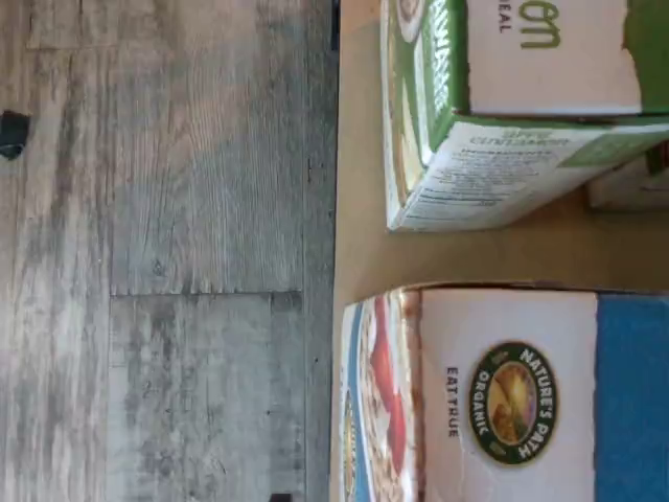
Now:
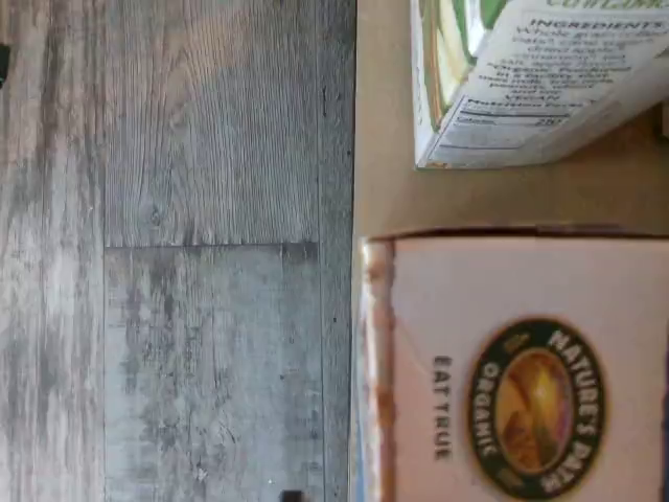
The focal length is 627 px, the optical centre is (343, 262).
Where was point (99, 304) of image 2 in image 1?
[104, 347]
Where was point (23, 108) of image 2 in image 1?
[40, 171]
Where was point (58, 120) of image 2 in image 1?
[71, 183]
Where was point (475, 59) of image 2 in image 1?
[427, 167]
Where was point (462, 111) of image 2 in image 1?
[421, 195]
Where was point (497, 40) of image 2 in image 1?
[440, 158]
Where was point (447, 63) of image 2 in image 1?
[409, 161]
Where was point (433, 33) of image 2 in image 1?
[399, 136]
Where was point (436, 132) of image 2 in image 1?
[402, 207]
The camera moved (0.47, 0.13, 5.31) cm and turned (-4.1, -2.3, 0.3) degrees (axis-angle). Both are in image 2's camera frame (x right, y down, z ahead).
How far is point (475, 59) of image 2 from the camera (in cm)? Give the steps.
In image 1: (427, 167)
Lens distortion: small
Corrected for the turn = (427, 167) rotated by (4.1, 2.3, -0.3) degrees = (453, 119)
Shift in y = 119 - 59 = 60 px
Pixels from centre = 119 - 262 = -143 px
Depth = (focal length * move down - pixels from centre * move ahead) / shift = (627 * 0.13 - (-143) * 5.31) / 60 = (81.51 - (-759.33)) / 60 = 840.84 / 60 = 14.0 cm
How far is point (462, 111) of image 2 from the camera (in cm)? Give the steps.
In image 1: (421, 195)
Lens distortion: small
Corrected for the turn = (421, 195) rotated by (4.1, 2.3, -0.3) degrees = (447, 148)
Shift in y = 148 - 111 = 37 px
Pixels from centre = 148 - 262 = -114 px
Depth = (focal length * move down - pixels from centre * move ahead) / shift = (627 * 0.13 - (-114) * 5.31) / 37 = (81.51 - (-605.34)) / 37 = 686.85 / 37 = 18.6 cm
